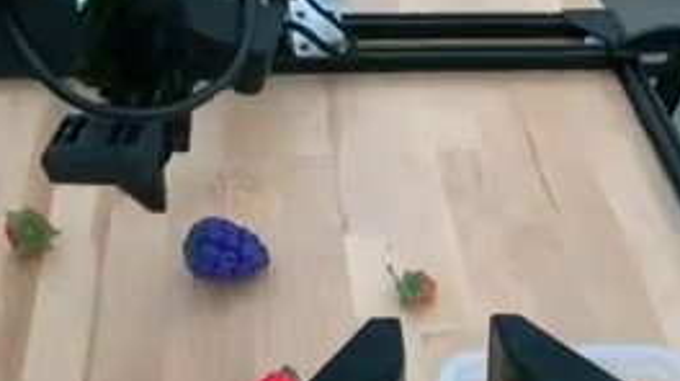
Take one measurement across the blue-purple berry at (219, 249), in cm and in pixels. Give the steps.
Physical size ~ 6.1 cm
Edge pixels: (184, 249), (266, 249)
Size in the image = 266 - 184 = 82 px
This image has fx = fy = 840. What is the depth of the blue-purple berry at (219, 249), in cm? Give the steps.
Distance from the camera = focal length * physical size / size in the image = 840 * 6.1 / 82 = 62.5 cm
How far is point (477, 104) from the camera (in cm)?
81.1
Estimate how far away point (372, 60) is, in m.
0.826
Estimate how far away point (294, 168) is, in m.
0.731
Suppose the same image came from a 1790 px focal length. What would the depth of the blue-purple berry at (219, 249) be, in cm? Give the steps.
Distance from the camera = focal length * physical size / size in the image = 1790 * 6.1 / 82 = 133.2 cm
